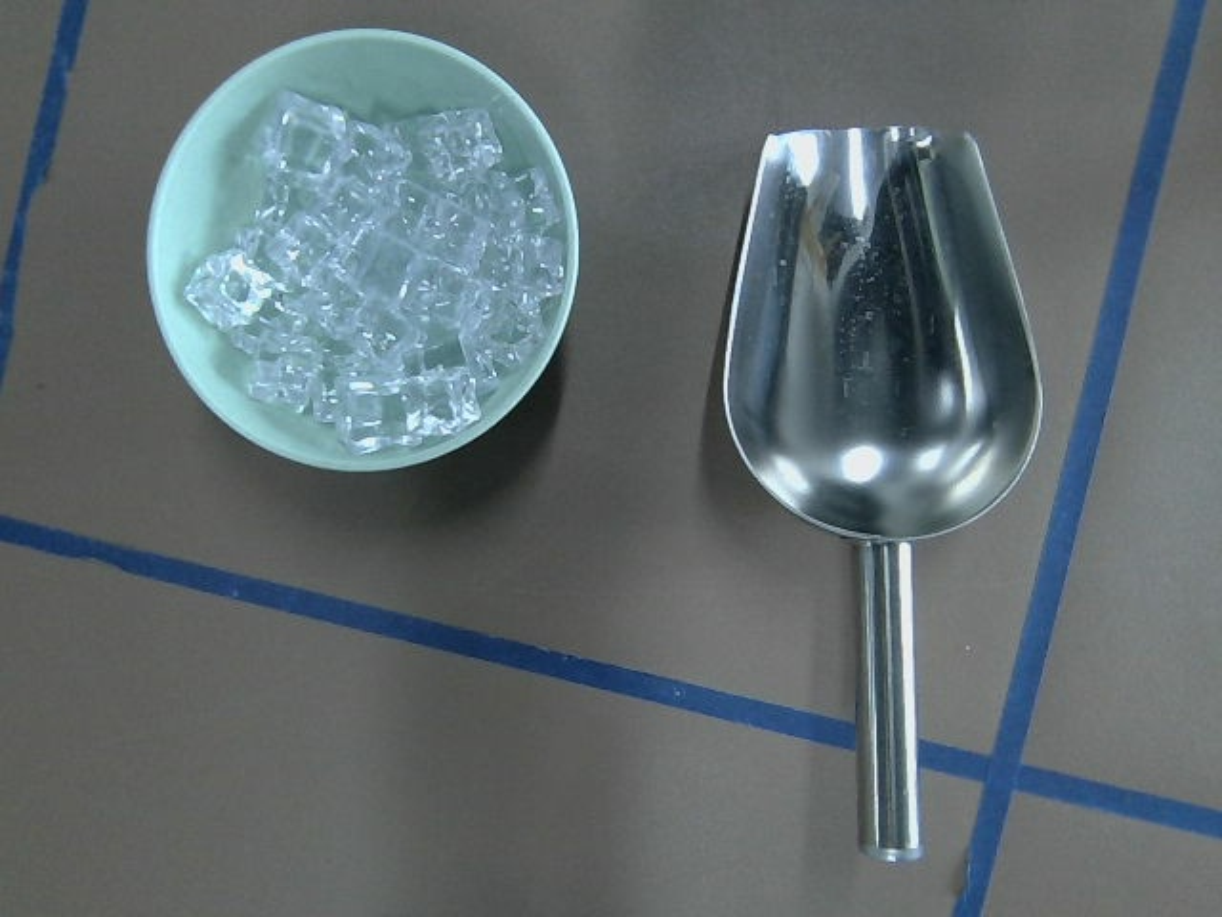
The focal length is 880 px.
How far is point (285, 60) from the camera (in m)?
0.276
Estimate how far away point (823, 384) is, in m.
0.291
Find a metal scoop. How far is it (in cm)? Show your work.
Position in the image: (883, 344)
Edge pixels: (883, 128), (883, 858)
Size in pixels = 858 - 128 = 730 px
Real size: about 23.5 cm
Depth = focal length * real size / size in pixels = 880 * 23.5 / 730 = 28.3 cm
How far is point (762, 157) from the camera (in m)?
0.300
